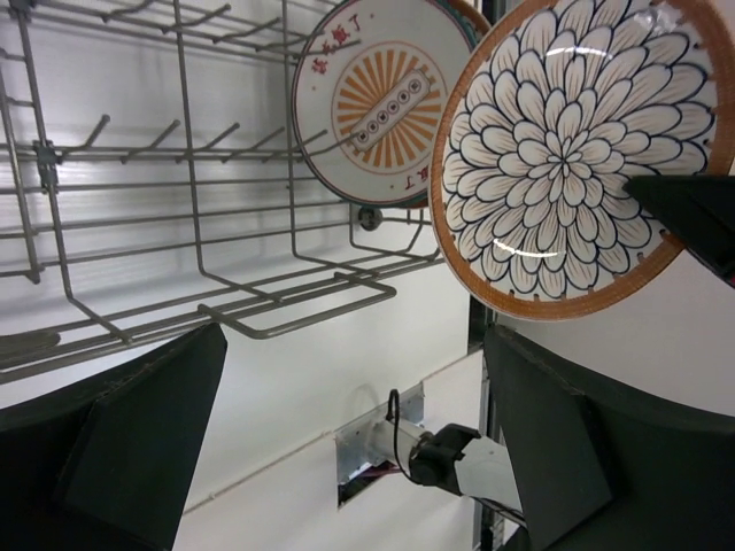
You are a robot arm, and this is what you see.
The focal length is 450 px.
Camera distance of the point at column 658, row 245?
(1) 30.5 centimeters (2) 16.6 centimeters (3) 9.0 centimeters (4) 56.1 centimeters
1
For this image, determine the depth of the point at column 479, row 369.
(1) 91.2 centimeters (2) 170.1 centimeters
1
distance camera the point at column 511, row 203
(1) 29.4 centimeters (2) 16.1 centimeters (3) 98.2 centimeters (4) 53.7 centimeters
1
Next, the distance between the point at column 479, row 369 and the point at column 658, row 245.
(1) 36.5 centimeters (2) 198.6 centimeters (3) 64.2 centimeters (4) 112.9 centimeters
3
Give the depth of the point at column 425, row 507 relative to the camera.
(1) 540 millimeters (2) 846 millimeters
2
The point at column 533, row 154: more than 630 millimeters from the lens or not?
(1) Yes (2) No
2
